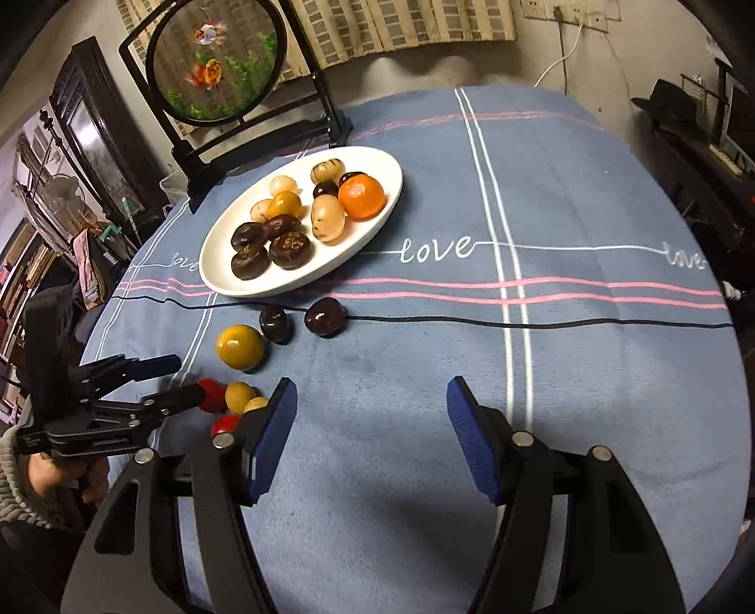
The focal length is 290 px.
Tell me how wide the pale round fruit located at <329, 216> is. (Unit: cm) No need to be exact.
3 centimetres

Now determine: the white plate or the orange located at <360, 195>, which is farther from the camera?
the white plate

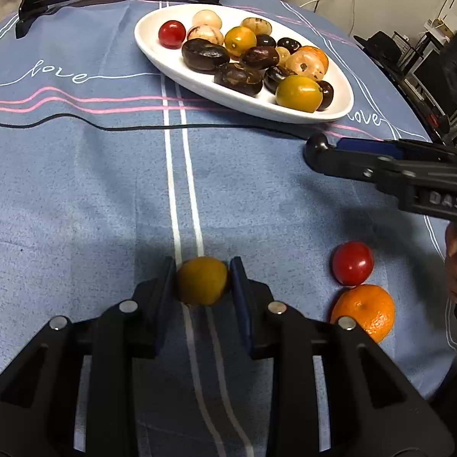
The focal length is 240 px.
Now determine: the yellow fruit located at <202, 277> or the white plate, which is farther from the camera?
the white plate

